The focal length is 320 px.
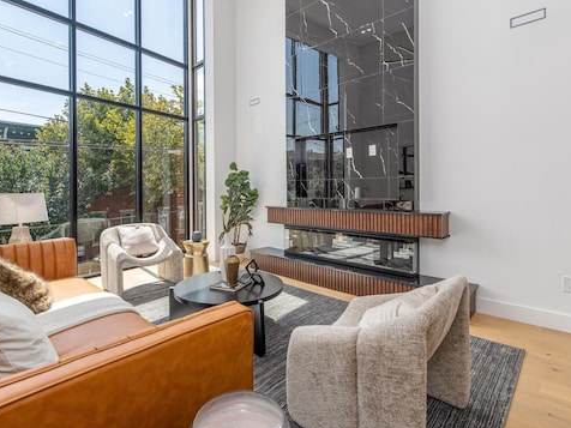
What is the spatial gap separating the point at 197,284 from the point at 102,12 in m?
3.95

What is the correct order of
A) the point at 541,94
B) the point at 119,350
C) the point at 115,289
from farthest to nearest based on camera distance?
the point at 115,289 > the point at 541,94 > the point at 119,350

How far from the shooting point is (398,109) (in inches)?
130

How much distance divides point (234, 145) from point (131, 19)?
230 centimetres

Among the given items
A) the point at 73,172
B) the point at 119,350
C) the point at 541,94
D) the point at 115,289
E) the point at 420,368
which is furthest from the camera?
the point at 73,172

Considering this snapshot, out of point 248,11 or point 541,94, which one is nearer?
point 541,94

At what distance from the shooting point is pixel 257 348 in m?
2.30

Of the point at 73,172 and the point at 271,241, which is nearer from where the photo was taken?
the point at 73,172

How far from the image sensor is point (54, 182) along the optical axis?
378cm

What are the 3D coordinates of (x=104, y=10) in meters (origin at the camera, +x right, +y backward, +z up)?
(-2.42, -4.08, 2.74)

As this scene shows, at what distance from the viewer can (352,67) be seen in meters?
3.69

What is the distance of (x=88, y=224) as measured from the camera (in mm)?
4085

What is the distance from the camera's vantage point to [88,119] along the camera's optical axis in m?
4.00

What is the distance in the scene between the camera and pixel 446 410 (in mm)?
1777

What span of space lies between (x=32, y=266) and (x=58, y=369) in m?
2.42

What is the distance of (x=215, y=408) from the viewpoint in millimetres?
812

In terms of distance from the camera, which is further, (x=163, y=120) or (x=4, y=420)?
(x=163, y=120)

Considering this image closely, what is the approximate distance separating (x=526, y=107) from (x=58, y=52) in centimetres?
500

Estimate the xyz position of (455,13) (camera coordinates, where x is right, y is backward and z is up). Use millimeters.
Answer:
(1630, -2998, 1935)

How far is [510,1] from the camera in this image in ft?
8.95

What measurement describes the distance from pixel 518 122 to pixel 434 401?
92.2 inches

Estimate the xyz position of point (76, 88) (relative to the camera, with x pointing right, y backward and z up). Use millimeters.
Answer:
(-2613, -3845, 1580)

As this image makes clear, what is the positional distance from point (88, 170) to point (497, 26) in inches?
186
